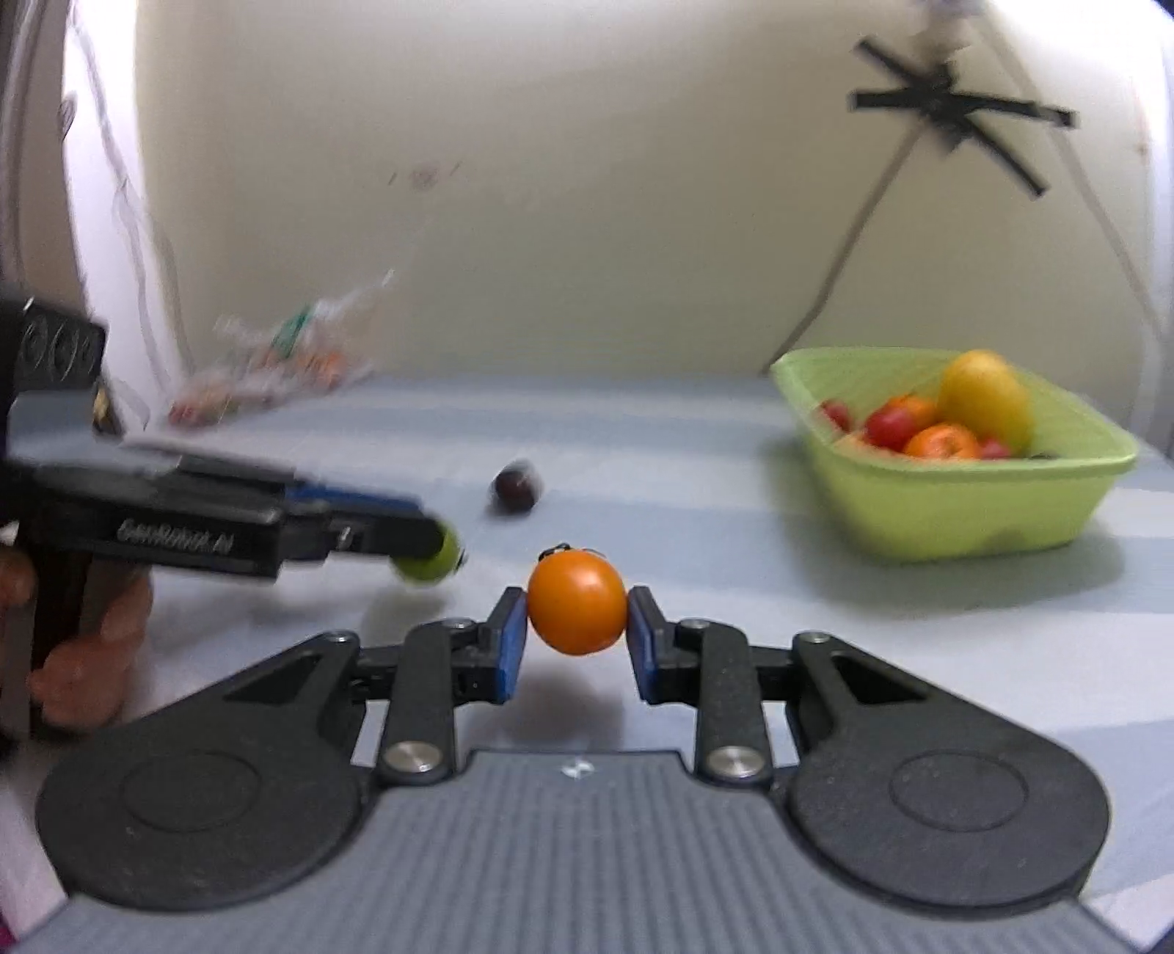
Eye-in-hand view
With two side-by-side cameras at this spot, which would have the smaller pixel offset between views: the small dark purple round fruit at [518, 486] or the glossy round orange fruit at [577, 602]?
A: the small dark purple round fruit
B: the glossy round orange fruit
A
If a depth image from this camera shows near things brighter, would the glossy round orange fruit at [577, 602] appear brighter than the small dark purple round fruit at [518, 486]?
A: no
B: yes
B
